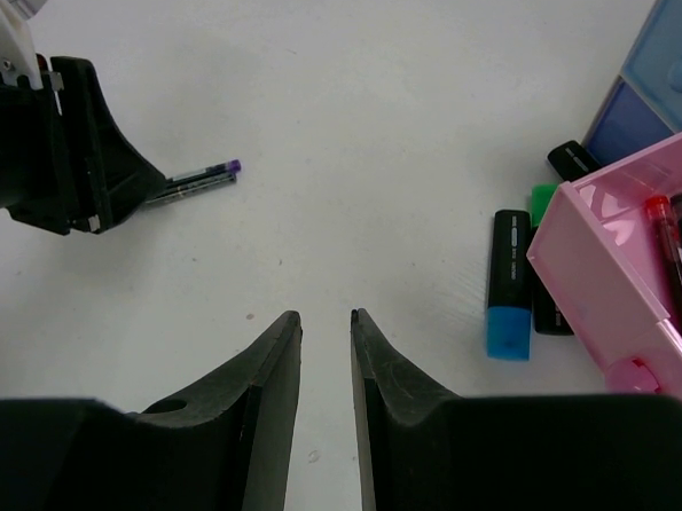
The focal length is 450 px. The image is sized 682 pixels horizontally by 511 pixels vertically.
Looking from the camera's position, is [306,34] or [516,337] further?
[306,34]

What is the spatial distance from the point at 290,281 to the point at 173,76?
0.251 meters

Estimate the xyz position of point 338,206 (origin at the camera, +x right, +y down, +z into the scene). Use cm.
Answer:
(-0.2, -3.8, 35.6)

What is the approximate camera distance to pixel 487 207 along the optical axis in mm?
335

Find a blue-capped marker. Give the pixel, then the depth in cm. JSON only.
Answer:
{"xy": [510, 285], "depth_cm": 29.5}

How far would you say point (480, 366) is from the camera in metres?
0.296

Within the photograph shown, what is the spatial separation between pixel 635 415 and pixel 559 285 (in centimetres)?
19.7

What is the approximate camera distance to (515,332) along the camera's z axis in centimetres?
28.5

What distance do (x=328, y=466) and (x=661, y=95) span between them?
0.955 feet

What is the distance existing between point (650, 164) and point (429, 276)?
0.539ft

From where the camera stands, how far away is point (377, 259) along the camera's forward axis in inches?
13.19

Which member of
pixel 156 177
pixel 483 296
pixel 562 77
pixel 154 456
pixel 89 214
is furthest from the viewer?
pixel 562 77

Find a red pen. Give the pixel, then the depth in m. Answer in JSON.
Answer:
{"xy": [666, 251], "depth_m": 0.216}

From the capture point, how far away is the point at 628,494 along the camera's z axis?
29mm

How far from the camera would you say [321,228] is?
1.156 feet

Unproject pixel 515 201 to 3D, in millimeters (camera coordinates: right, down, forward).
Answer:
(128, -40, 333)

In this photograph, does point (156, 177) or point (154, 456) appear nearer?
point (154, 456)

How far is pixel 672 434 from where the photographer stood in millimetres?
31

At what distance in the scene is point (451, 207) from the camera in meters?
0.340
